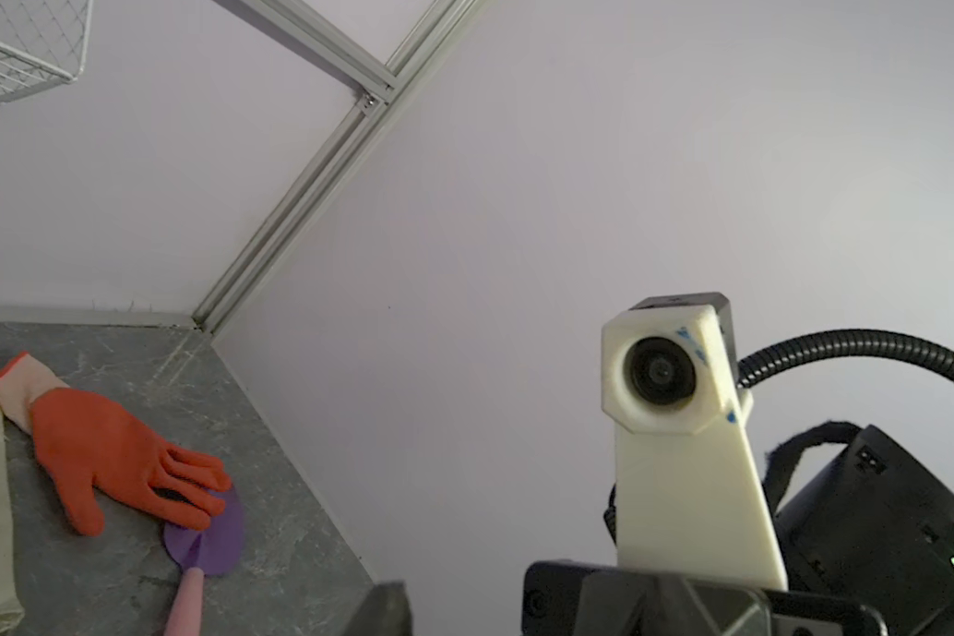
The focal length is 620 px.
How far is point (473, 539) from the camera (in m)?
0.726
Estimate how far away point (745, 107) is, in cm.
70.0
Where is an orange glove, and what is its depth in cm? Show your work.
Pixel: (96, 447)
Edges: (83, 534), (144, 424)
Span in pixels = √((144 - 83)² + (534 - 424)²) = 126 px
Physical span ≈ 10.4 cm
Depth = focal length · physical span / span in pixels = 620 · 10.4 / 126 = 51.2 cm
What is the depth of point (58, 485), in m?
0.497
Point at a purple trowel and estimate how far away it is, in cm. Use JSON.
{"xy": [207, 551], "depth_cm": 55.4}
